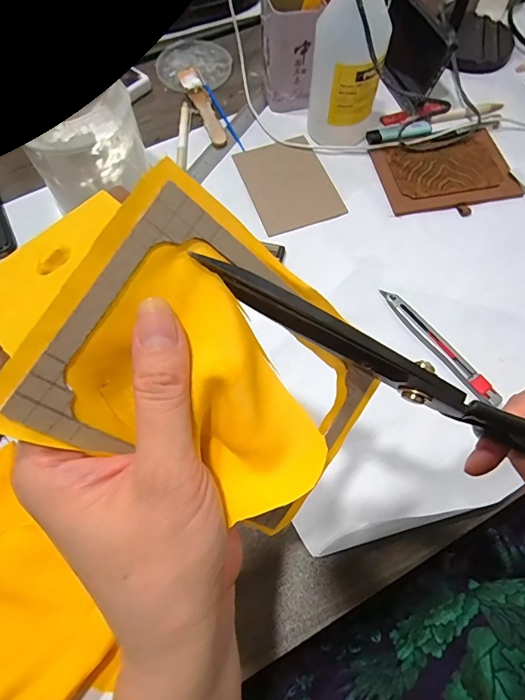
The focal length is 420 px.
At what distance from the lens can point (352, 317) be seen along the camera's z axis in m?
0.433

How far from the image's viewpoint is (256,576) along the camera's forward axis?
330mm

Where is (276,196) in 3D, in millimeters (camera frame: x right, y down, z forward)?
(17, -181, 492)

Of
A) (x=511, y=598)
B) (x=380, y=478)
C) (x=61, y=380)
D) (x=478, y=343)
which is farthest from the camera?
(x=478, y=343)

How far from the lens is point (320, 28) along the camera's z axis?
0.437 meters

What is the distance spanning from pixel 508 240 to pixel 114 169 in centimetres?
42.5

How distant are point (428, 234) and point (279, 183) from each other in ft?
0.601

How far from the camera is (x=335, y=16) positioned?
0.416m

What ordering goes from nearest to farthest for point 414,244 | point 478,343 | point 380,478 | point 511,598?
point 511,598, point 380,478, point 478,343, point 414,244

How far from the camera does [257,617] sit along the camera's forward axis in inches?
12.54

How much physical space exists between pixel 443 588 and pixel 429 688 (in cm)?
12.6

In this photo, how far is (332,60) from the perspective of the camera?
45.2 centimetres

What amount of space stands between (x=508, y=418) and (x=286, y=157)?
43.4 centimetres

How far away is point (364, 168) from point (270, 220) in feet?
0.459

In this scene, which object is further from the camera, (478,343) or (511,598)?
(478,343)

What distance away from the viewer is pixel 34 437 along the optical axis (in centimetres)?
14.3

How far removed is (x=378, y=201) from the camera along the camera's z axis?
48.7cm

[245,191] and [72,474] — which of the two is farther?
[245,191]

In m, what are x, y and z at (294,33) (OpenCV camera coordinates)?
(0.036, -0.359, 0.472)

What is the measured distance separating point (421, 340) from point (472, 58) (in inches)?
17.94

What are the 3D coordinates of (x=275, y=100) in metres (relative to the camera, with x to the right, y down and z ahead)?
(0.017, -0.326, 0.544)

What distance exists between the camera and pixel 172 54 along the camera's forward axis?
60.1 centimetres

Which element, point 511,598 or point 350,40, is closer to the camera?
point 511,598
